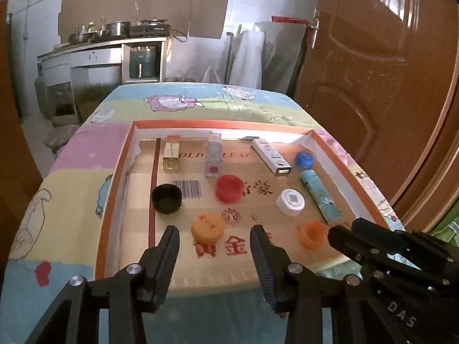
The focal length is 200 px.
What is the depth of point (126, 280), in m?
0.068
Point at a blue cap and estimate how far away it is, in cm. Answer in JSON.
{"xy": [303, 159], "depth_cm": 27.5}
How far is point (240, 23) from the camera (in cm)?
156.3
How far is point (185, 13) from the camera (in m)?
1.412
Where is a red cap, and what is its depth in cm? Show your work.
Position in the image: (230, 187)
Endpoints: (229, 202), (230, 174)
Apparent size = √((230 - 229)² + (202 - 174)²) = 28 px
True size ≈ 3.0 cm
Distance = focal length × true size / apparent size = 200 × 3.0 / 28 = 21.4 cm
